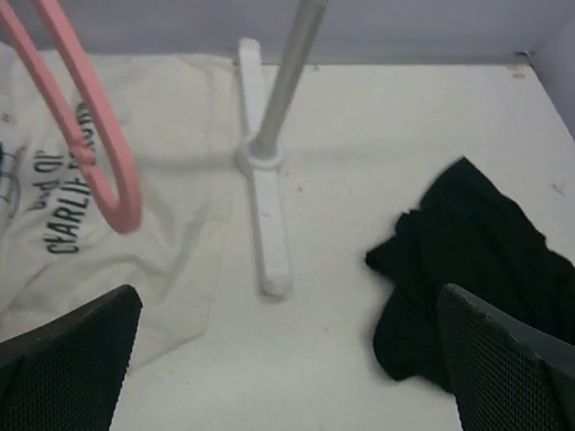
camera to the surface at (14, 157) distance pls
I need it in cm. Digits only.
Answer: 53.2
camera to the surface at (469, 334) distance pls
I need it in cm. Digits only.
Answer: 11.9
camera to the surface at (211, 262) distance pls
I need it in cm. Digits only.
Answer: 55.9
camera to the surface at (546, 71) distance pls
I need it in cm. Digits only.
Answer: 94.6
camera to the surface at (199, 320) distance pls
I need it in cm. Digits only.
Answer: 52.4
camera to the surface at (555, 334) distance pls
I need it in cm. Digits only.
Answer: 55.0
